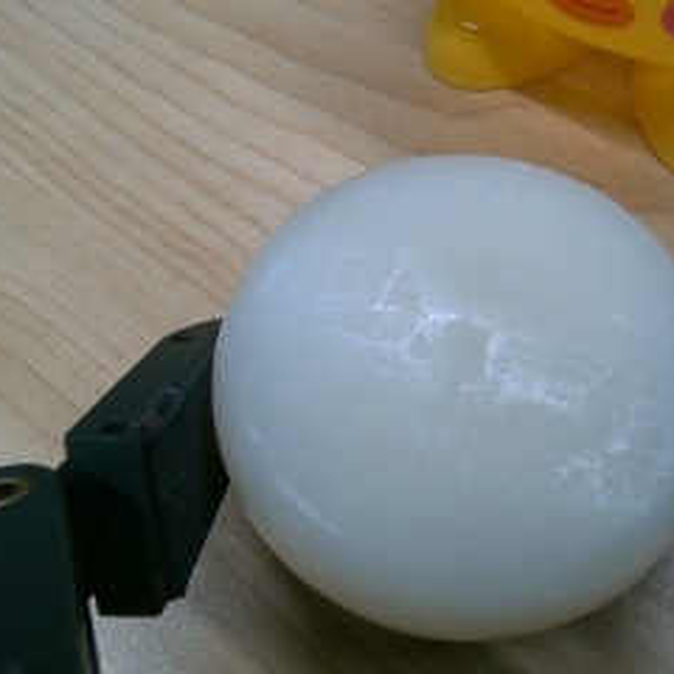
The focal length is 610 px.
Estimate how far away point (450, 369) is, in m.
0.07
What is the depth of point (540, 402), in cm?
6.8
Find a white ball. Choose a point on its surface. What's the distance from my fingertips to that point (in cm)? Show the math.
Where the fingertips would meet: pixel (446, 372), depth ≈ 11.2 cm
White ball: pixel (467, 366), depth ≈ 6.9 cm
Forward = object depth - fingertip depth = 6.9 - 11.2 = -4.3 cm
Right of the fingertips ≈ -0.1 cm
Down from the fingertips ≈ -0.3 cm
Straight-line distance = √(forward² + right² + down²) = √((-4.3)² + (-0.1)² + (-0.3)²) = 4.3 cm
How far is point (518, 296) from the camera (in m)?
0.07
